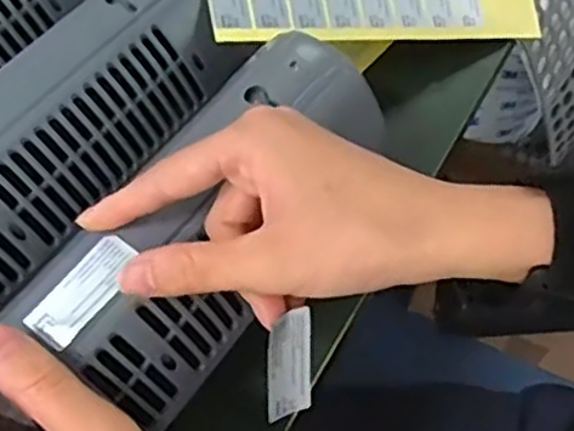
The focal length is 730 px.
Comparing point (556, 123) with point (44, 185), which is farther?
point (556, 123)

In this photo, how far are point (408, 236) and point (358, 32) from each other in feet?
0.568

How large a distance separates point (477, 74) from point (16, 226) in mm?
263

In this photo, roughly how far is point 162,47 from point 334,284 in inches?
6.50

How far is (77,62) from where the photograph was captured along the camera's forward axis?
1.132 ft

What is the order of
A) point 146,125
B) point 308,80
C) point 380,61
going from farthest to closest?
1. point 380,61
2. point 146,125
3. point 308,80

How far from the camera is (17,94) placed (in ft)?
1.110

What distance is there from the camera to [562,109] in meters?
0.484

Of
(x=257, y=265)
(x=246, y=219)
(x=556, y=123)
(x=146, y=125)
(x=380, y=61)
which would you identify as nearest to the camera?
(x=257, y=265)

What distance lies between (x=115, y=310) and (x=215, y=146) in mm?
74

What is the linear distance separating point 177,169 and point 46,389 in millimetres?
87

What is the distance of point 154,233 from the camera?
0.967 ft

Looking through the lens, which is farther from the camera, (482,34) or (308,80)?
(482,34)

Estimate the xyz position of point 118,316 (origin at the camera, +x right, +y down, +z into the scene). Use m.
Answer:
(-0.063, 0.038, 0.287)

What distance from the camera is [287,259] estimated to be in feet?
0.838

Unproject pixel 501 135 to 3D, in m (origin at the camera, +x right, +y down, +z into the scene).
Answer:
(0.161, -0.060, 0.533)

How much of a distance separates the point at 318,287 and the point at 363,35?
0.181 m

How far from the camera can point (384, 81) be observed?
406 mm

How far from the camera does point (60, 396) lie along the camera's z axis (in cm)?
25.8

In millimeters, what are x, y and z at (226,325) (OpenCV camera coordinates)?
(-26, 47, 322)

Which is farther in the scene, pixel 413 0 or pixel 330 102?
pixel 413 0

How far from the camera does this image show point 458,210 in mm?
251

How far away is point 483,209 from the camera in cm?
24.9
